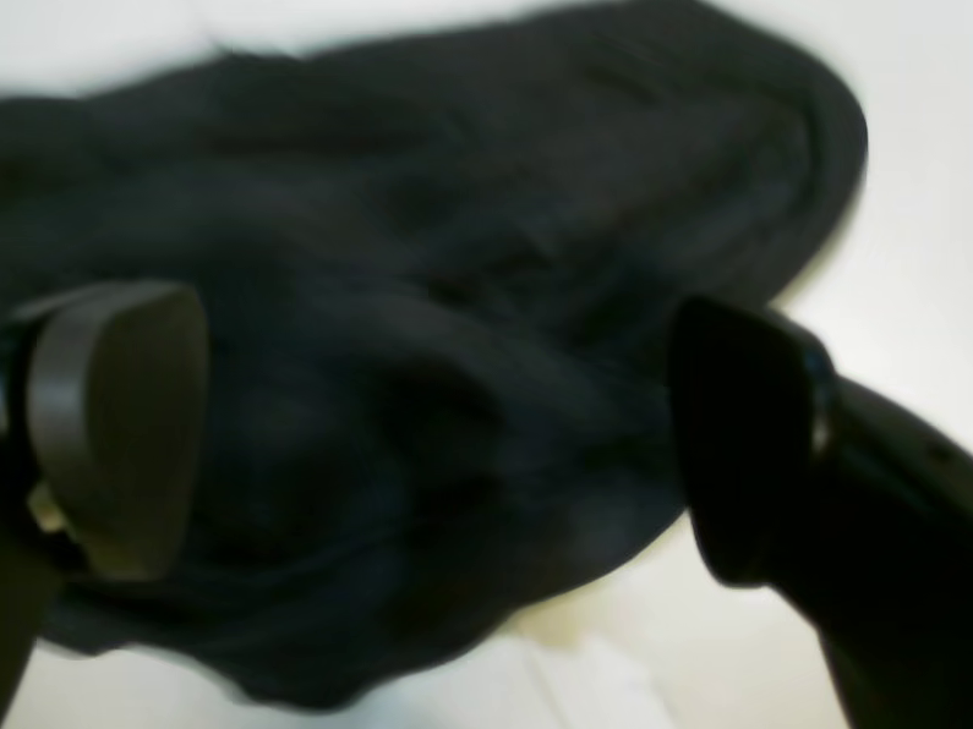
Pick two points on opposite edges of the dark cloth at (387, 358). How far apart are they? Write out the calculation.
Actual size ~ 20.4 cm
Endpoints: (341, 49), (433, 664)
Apparent size = sqrt((433 - 341)**2 + (664 - 49)**2) = 622 px
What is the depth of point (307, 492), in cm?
20.8
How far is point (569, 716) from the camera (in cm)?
23.0
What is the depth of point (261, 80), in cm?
22.3
